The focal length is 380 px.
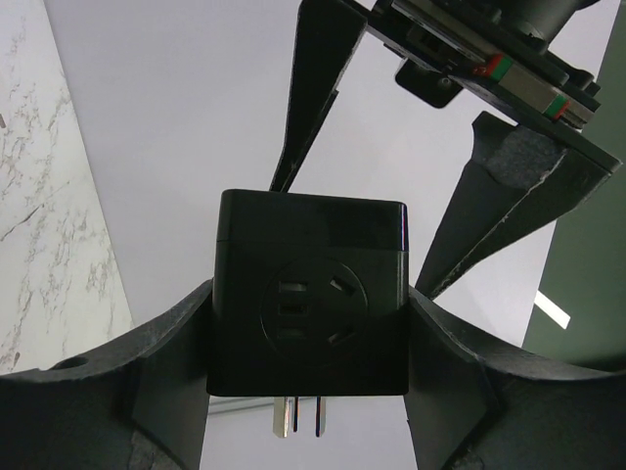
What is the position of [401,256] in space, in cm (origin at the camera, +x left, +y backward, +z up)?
(-2.7, -11.6, -0.6)

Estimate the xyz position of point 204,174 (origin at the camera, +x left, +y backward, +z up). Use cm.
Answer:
(18.5, -66.6, 10.6)

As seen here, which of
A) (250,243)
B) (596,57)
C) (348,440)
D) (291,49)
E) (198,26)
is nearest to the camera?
(250,243)

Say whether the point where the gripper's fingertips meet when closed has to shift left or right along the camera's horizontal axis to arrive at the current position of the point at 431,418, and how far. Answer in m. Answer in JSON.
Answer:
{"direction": "right", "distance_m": 0.032}

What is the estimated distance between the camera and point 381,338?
0.112 m

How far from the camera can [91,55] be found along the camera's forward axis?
0.558 metres

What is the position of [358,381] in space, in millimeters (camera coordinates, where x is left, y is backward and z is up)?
(-14, -110, -42)

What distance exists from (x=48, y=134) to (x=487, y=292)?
899mm

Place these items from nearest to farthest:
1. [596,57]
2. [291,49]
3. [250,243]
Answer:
[250,243]
[291,49]
[596,57]

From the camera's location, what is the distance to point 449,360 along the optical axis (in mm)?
82

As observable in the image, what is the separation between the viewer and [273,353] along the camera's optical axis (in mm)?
108

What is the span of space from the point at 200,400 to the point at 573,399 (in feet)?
0.326

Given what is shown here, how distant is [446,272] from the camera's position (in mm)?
160

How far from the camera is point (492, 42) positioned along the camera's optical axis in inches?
4.99

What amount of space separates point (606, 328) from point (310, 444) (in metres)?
2.343

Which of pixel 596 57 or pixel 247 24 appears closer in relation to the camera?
pixel 247 24

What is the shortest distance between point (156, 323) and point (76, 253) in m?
0.529

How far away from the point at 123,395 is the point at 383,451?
861 mm

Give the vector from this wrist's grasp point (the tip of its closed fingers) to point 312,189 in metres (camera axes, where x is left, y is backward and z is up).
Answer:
(-0.004, -0.562, 0.107)

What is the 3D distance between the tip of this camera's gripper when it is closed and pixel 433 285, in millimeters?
57

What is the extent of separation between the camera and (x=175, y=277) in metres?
0.740

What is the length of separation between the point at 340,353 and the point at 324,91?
8.7cm

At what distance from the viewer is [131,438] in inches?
2.85

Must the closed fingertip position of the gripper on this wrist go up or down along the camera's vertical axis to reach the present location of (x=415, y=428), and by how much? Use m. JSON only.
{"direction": "down", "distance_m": 0.036}

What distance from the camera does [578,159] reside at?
0.438 ft

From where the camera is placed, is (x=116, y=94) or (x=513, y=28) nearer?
(x=513, y=28)

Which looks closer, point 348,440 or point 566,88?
point 566,88
